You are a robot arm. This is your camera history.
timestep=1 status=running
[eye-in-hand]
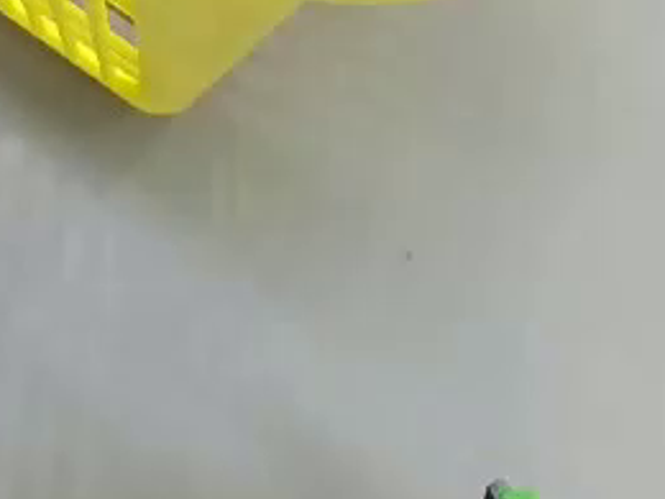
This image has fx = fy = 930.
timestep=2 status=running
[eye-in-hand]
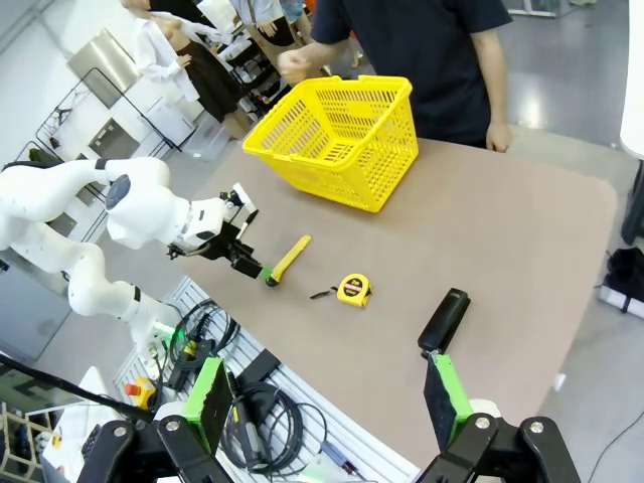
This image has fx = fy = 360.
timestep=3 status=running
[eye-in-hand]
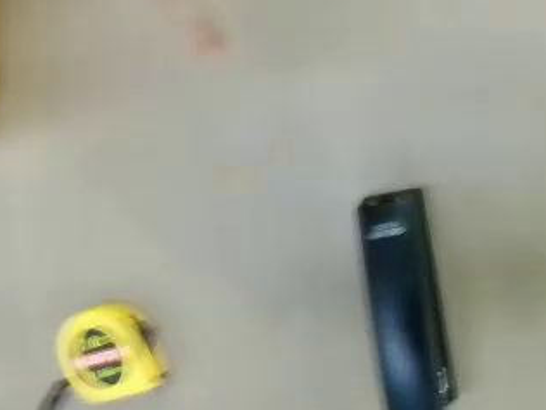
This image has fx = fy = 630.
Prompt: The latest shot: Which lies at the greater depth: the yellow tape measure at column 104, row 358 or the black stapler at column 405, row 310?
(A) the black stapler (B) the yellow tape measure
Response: (B) the yellow tape measure

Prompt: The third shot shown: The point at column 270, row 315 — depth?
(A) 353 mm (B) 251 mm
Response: (A) 353 mm

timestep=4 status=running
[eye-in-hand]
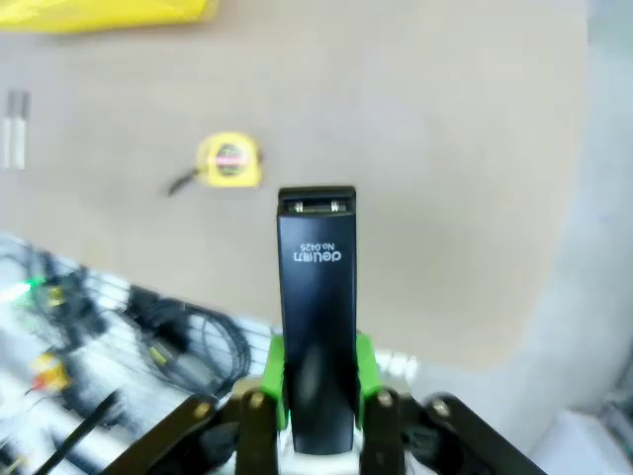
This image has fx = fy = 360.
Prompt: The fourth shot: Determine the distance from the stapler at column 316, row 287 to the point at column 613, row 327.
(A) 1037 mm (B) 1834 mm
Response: (B) 1834 mm

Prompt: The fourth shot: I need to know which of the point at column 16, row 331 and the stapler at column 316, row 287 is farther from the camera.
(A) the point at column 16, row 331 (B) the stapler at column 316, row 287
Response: (A) the point at column 16, row 331

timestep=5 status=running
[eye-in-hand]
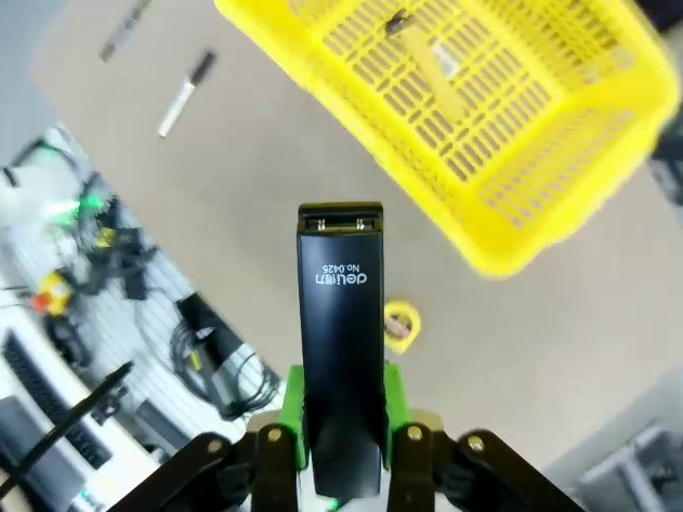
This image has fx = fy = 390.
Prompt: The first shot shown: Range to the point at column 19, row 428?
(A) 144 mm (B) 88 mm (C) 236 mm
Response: (C) 236 mm

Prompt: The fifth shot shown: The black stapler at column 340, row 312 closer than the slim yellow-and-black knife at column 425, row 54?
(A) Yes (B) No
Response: (A) Yes

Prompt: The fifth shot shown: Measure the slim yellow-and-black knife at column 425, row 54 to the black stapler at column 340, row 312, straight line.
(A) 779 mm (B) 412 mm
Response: (B) 412 mm

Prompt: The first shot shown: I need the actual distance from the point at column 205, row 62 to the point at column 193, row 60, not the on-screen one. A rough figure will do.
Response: 4 mm

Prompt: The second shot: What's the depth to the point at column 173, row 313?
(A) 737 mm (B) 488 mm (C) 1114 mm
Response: (C) 1114 mm

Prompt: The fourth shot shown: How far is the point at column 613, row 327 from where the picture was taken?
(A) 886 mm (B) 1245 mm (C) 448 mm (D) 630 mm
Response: (B) 1245 mm

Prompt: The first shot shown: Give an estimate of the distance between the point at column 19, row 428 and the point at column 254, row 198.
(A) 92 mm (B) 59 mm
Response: (A) 92 mm

